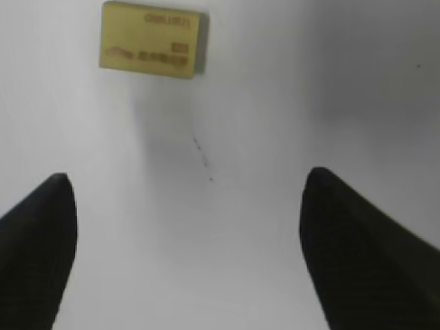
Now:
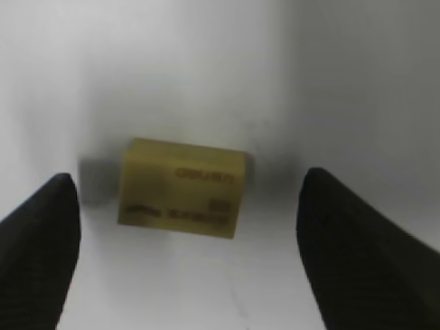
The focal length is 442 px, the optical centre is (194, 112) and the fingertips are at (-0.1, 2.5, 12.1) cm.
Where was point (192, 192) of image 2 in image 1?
[158, 35]
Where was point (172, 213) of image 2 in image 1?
[142, 55]
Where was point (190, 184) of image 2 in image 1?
[155, 27]
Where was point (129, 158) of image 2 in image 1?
[105, 9]
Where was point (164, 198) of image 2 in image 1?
[135, 40]
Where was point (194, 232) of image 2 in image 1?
[160, 72]
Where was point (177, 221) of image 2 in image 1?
[146, 62]
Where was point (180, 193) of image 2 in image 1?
[147, 36]
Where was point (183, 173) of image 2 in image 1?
[150, 18]
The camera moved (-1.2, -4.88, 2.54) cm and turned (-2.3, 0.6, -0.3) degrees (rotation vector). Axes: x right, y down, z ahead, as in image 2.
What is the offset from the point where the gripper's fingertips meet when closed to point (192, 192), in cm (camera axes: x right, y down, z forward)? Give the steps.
Same point in image 1: (158, 35)
Lens distortion: small
With the camera's turn undone = (158, 35) rotated by (2.3, -0.6, 0.3) degrees = (153, 16)
Shift in y = 16 − 192 = -176 px
Pixels from centre = 16 − 112 = -96 px
Depth = (focal length × move down − pixels from centre × move ahead) ÷ shift = (442 × (-4.88) − (-96) × 2.54) ÷ (-176) = (-2156.96 − (-243.84)) ÷ (-176) = -1913.12 ÷ (-176) = 10.9 cm
Right of the camera = (x − centre x) × depth ÷ focal length = (192 − 194) × 10.9 ÷ 442 = 0.0 cm
Down from the camera = (y − centre y) × depth ÷ focal length = (192 − 112) × 10.9 ÷ 442 = 2.0 cm
From the fingertips = (right, down, depth) − fingertips = (0.0, 2.0, 10.9) − (-0.1, 2.5, 12.1) = (0.1, -0.5, -1.2) cm
Between the fingers? maybe
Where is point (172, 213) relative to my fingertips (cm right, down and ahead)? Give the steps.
Same point in image 1: (142, 55)
Lens distortion: small
With the camera's turn undone = (142, 55) rotated by (2.3, -0.6, 0.3) degrees = (137, 36)
Shift in y = 36 − 213 = -177 px
Pixels from centre = 36 − 112 = -76 px
Depth = (focal length × move down − pixels from centre × move ahead) ÷ shift = (442 × (-4.88) − (-76) × 2.54) ÷ (-177) = (-2156.96 − (-193.04)) ÷ (-177) = -1963.92 ÷ (-177) = 11.1 cm
Right of the camera = (x − centre x) × depth ÷ focal length = (172 − 194) × 11.1 ÷ 442 = -0.6 cm
Down from the camera = (y − centre y) × depth ÷ focal length = (213 − 112) × 11.1 ÷ 442 = 2.5 cm
From the fingertips = (right, down, depth) − fingertips = (-0.6, 2.5, 11.1) − (-0.1, 2.5, 12.1) = (-0.5, 0.0, -1.0) cm
Between the fingers? yes
